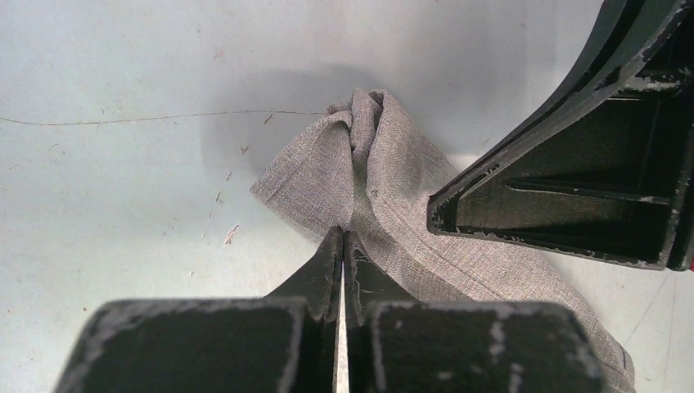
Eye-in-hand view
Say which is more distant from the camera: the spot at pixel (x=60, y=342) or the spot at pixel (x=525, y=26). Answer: The spot at pixel (x=525, y=26)
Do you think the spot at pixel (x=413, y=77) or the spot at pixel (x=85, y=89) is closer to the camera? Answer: The spot at pixel (x=85, y=89)
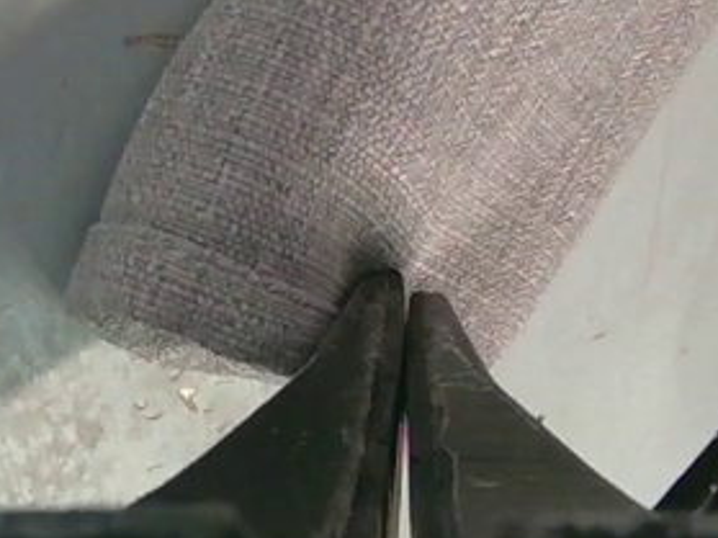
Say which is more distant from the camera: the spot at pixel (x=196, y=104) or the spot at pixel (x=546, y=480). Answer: The spot at pixel (x=196, y=104)
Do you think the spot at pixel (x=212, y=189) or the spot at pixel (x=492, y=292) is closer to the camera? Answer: The spot at pixel (x=212, y=189)
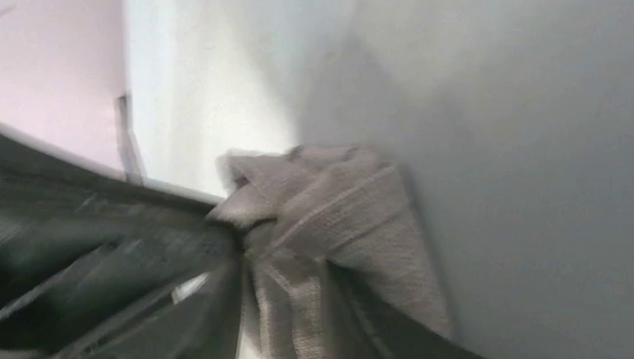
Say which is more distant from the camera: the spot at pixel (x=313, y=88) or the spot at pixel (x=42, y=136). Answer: The spot at pixel (x=42, y=136)
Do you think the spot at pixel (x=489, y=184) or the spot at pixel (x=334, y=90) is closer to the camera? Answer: The spot at pixel (x=489, y=184)
